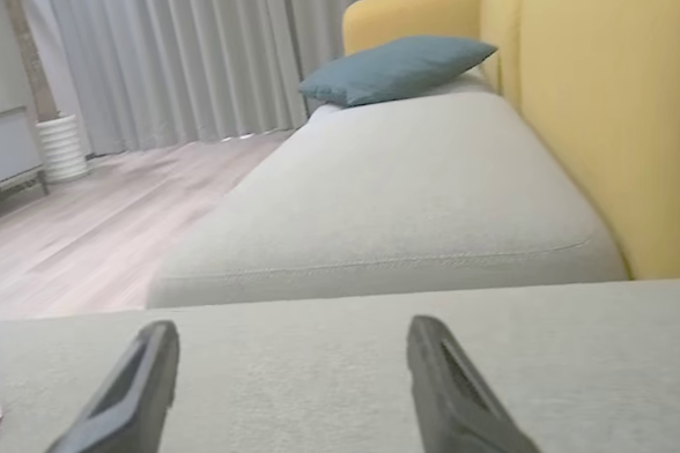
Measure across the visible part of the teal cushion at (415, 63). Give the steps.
Actual size ≈ 51.2 cm
Endpoints: (314, 98), (481, 42)
Size in the image = √((481 − 314)² + (98 − 42)²) = 176 px
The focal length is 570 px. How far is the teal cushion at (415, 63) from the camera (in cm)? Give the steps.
Distance from the camera = focal length × actual size ÷ size in the image = 570 × 51.2 ÷ 176 = 165.8 cm
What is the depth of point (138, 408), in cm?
8.7
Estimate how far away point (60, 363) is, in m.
0.434
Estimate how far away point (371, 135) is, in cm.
109.3
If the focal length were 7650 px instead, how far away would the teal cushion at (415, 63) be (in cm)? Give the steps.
Distance from the camera = focal length × actual size ÷ size in the image = 7650 × 51.2 ÷ 176 = 2225.5 cm
